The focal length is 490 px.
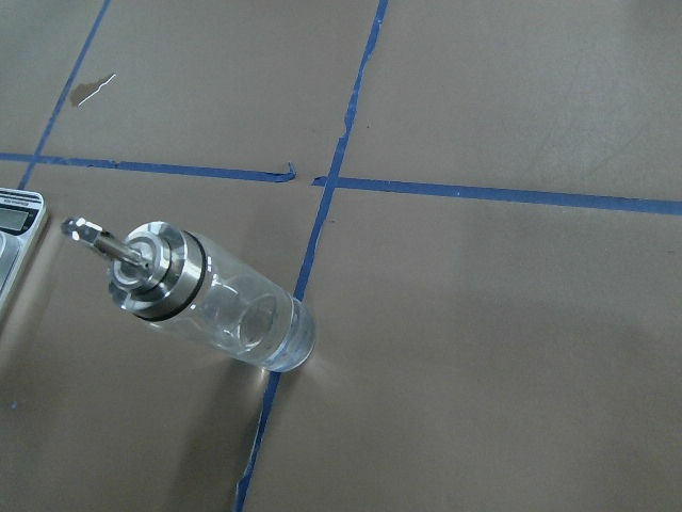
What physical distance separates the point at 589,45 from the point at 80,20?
62.8cm

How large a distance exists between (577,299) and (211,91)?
41.3 centimetres

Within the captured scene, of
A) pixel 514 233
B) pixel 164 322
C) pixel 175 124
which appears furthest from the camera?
pixel 175 124

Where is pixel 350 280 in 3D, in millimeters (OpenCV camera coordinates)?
(6, 21, 402)

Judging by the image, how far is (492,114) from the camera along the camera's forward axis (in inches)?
16.22

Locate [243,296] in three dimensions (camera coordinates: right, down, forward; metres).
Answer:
(-0.060, 0.025, 0.300)

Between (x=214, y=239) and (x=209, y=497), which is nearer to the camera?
(x=209, y=497)

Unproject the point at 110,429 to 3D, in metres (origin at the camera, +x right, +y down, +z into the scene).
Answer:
(-0.200, 0.151, 0.425)

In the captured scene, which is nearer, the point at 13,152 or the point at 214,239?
the point at 214,239

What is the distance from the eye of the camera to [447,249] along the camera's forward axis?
15.13 inches

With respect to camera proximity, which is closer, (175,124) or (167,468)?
(167,468)

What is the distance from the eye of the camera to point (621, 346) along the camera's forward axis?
0.32m

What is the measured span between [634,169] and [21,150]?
65.5 centimetres

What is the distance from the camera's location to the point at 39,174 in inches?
22.59

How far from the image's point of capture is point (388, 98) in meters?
0.45

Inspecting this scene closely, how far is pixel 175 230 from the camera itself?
0.27 metres

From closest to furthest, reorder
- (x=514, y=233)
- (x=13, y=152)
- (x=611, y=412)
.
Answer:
(x=611, y=412) < (x=514, y=233) < (x=13, y=152)

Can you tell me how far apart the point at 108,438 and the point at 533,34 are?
1.659 ft

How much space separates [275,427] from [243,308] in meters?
0.13

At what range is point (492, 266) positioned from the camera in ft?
1.21

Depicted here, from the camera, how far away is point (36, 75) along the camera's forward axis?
0.65 m

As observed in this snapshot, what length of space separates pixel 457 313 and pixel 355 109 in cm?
21.5

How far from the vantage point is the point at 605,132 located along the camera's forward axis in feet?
1.23
